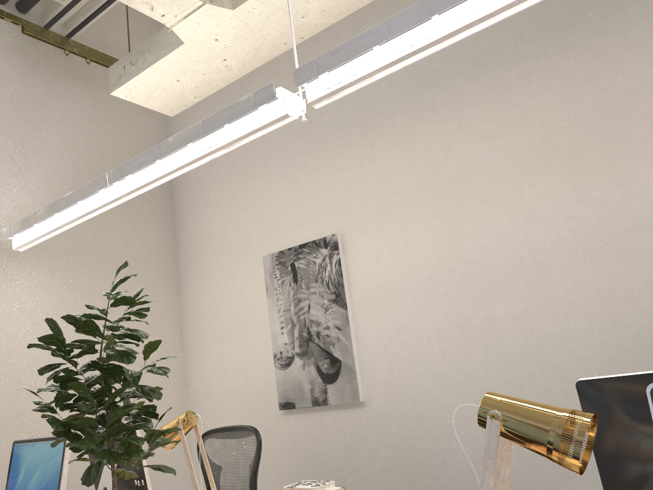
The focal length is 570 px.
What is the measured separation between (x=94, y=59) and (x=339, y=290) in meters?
2.81

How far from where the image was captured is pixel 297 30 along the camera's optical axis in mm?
2954

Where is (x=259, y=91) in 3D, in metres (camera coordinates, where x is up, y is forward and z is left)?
(0.68, 2.36, 0.28)

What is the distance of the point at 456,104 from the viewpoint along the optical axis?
12.0 feet

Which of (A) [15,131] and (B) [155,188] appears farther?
(B) [155,188]

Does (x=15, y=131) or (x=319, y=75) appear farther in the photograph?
(x=15, y=131)

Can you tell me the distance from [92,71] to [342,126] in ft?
7.72

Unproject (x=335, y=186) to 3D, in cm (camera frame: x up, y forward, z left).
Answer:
(49, 417, -6)

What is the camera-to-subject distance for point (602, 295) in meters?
3.03

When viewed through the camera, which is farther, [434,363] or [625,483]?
[434,363]

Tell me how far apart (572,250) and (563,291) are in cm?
23

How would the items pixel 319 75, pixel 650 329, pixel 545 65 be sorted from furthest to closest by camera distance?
pixel 545 65 > pixel 650 329 > pixel 319 75

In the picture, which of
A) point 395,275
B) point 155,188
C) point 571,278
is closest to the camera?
point 571,278

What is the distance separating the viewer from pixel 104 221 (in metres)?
4.64

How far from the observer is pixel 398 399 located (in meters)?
3.68

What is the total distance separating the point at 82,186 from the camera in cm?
311

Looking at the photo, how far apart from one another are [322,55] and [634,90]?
1881 mm

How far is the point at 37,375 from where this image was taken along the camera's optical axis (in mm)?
3921

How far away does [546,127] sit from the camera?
3.29 metres

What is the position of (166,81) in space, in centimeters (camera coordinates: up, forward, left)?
(99, 326, 92)

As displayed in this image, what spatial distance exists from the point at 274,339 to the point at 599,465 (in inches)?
113

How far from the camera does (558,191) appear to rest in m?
3.22

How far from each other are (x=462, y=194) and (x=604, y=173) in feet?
2.69
